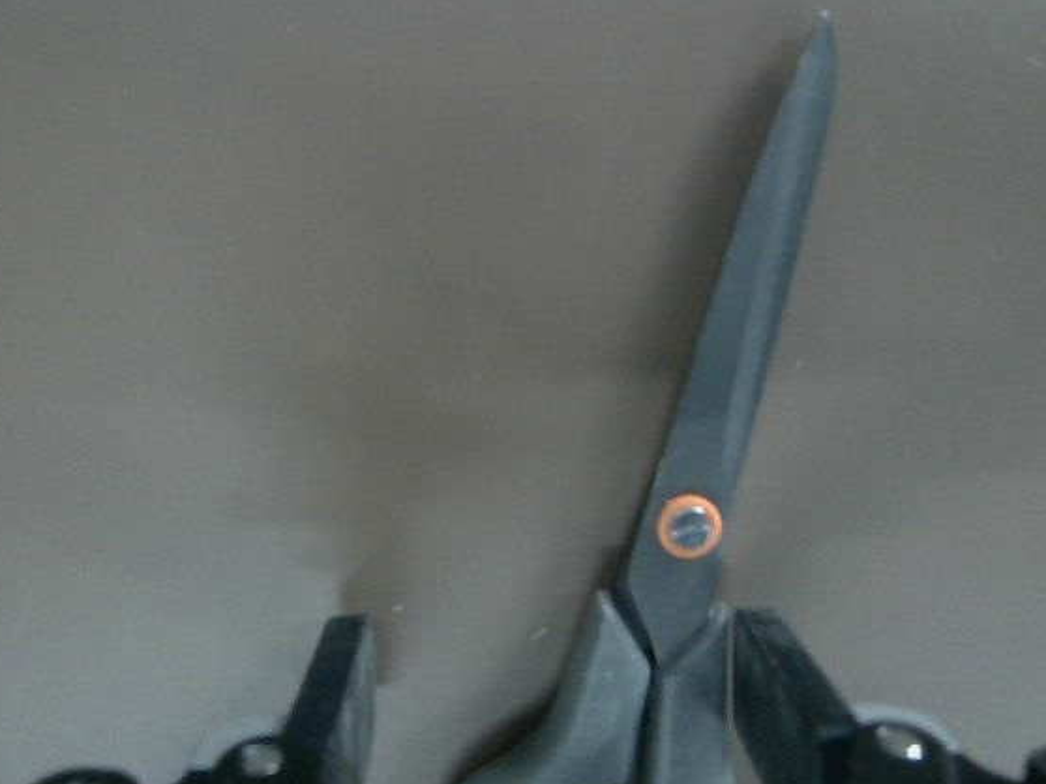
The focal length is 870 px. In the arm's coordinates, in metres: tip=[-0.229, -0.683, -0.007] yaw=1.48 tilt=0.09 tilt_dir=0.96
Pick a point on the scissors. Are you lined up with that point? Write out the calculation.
Scissors: pixel (707, 511)
Spot straight below the gripper: (550, 656)
Gap right in the image ≈ 0.024 m
Gap up in the image ≈ 0.031 m
Image right, in the arm's axes = (cos(yaw), sin(yaw)) = (cos(1.48), sin(1.48)) = (0.091, 0.996)
Image up, in the arm's axes = (-sin(yaw), cos(yaw)) = (-0.996, 0.091)
Move = gap right * image right + gap up * image up = 0.024 * (0.091, 0.996) + 0.031 * (-0.996, 0.091) = (-0.029, 0.027) m
Target = tip + move = (-0.229, -0.683) + (-0.029, 0.027) = (-0.258, -0.656) m
Length of the move = sqrt((-0.029)^2 + 0.027^2) = 0.040 m
Lined up (within 0.02 m)? 0.040 >= 0.02, so no
